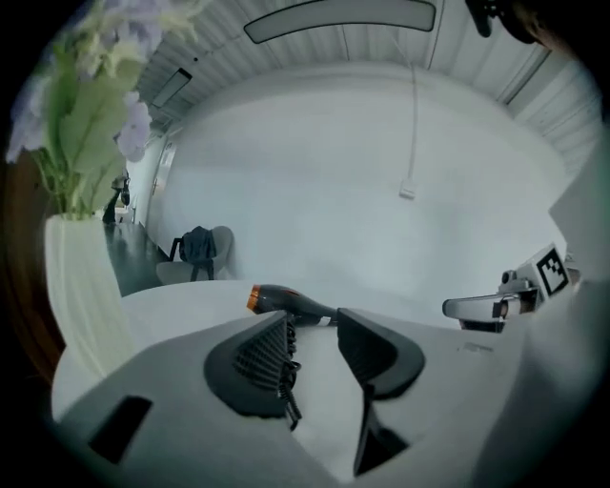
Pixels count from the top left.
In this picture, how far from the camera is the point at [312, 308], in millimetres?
I'd estimate 309 millimetres.

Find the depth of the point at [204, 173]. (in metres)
1.237 metres or so.

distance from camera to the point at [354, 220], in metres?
It's about 0.790 metres away.

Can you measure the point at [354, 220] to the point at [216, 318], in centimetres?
76.0 centimetres

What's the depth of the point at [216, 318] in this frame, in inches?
Estimated at 10.4 inches.

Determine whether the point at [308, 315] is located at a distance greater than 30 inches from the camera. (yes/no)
No.

